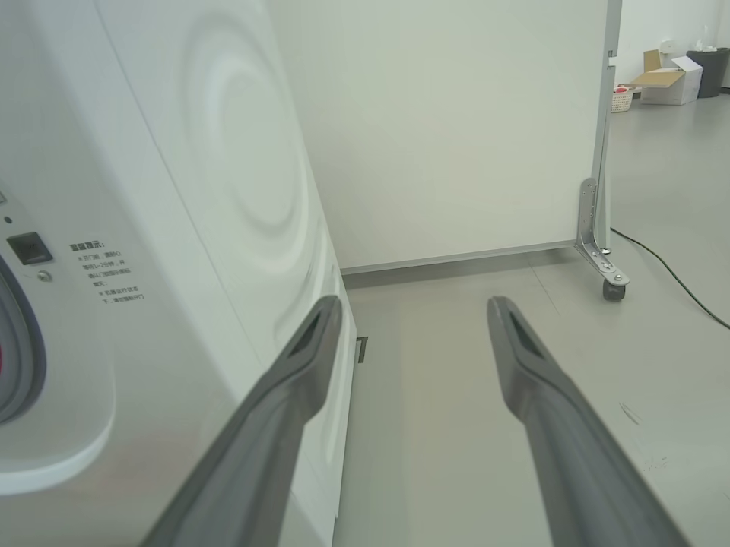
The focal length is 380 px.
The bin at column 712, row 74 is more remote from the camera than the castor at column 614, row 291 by 185.2 cm.
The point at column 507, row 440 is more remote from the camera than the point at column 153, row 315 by 29.7 cm.
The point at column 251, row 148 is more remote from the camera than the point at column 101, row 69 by 19.9 cm.
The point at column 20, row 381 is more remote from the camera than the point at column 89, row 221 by 9.2 cm.
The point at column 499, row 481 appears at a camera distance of 51.0 cm.
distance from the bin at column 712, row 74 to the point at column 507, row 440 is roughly 363.7 cm
